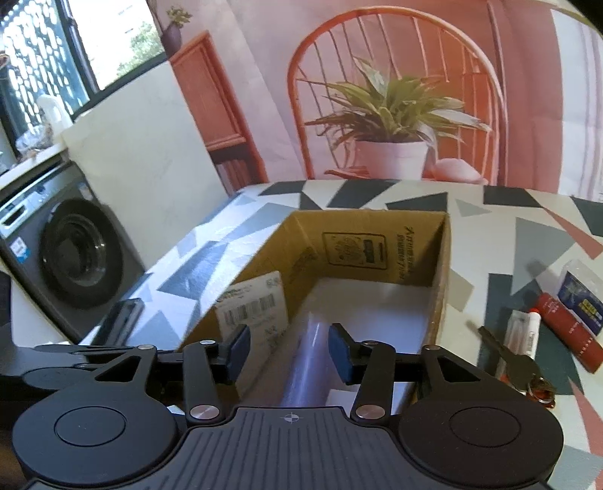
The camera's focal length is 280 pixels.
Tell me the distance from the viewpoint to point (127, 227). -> It's 128.4cm away.
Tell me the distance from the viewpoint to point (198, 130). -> It's 71.1cm away.
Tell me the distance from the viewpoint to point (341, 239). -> It's 27.4cm away.
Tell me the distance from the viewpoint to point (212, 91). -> It's 59.0cm away.
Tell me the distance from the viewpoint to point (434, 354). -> It's 8.1cm away.
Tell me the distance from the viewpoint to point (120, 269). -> It's 121.1cm away.
